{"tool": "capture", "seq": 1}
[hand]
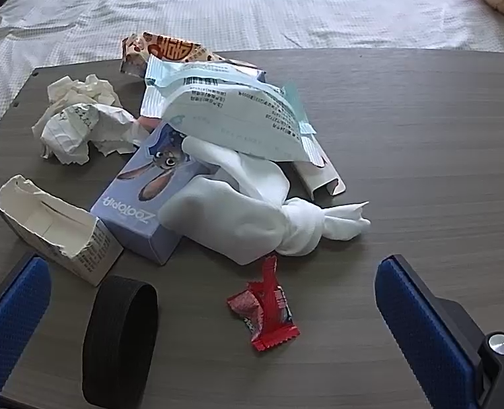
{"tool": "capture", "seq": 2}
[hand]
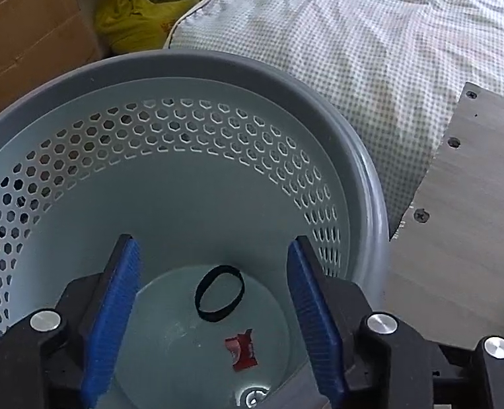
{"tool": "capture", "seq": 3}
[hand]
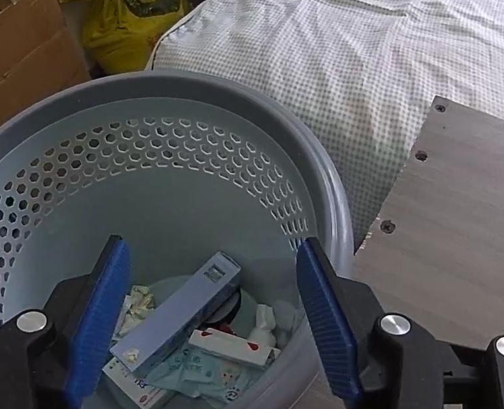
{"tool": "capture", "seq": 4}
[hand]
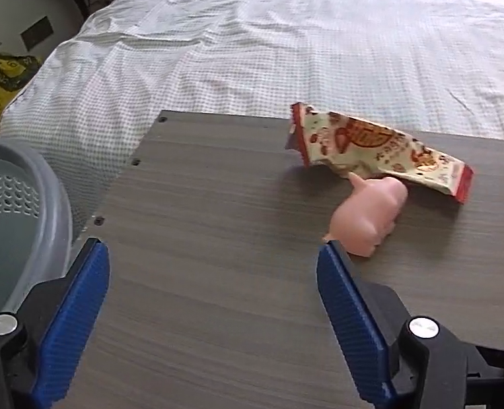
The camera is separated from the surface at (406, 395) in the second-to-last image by 6 centimeters.
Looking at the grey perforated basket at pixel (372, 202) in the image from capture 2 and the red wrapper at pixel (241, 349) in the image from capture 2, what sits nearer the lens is the grey perforated basket.
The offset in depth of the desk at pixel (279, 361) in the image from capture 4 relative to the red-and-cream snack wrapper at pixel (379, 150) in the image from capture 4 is -5 centimeters.
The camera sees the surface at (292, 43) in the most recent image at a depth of 54 centimeters.
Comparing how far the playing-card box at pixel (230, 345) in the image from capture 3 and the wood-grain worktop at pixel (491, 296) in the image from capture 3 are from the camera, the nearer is the wood-grain worktop.
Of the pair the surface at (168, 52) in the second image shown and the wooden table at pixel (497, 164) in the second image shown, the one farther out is the surface at (168, 52) in the second image shown.
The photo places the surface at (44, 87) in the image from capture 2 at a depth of 25 centimeters.
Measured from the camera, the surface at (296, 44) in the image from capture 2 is 43 centimeters away.
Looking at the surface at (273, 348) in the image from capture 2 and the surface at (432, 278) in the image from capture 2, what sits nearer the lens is the surface at (432, 278) in the image from capture 2.
